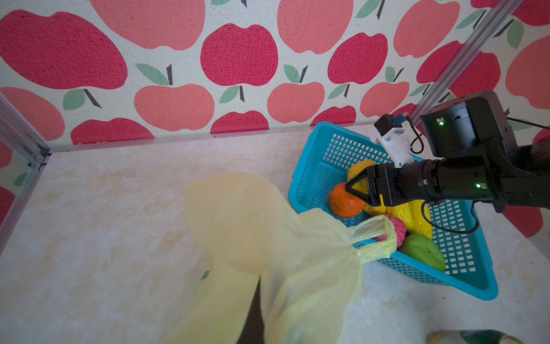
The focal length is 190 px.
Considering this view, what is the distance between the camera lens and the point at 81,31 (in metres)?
0.35

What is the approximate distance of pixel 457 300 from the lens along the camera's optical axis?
0.38m

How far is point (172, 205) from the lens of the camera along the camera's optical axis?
41.7 cm

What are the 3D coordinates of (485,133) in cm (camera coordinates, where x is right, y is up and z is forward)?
(24.4, 3.7, 21.9)

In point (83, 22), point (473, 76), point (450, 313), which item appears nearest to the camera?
point (83, 22)

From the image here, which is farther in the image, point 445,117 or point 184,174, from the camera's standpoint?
point 184,174

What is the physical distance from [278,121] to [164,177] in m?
0.36

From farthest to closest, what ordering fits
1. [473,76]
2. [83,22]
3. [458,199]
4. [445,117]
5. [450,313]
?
[473,76] → [450,313] → [83,22] → [458,199] → [445,117]

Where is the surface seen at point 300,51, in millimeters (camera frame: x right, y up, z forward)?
(75, 277, 490)

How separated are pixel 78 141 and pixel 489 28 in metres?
1.16

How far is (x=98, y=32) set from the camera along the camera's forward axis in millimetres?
359

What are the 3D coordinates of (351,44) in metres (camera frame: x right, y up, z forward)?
(0.216, 0.308, 0.514)

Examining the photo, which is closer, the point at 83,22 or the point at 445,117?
the point at 445,117

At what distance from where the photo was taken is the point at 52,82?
392 millimetres

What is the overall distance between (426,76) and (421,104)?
0.11 meters

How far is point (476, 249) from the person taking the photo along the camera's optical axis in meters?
0.34

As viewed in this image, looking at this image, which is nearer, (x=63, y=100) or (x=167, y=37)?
(x=167, y=37)

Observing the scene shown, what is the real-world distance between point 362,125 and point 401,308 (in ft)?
1.69

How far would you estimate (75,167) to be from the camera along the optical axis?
0.44 m

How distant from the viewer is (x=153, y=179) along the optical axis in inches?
17.59

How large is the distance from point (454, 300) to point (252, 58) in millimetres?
646

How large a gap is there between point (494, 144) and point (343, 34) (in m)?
0.41

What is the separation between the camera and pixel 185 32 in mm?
396
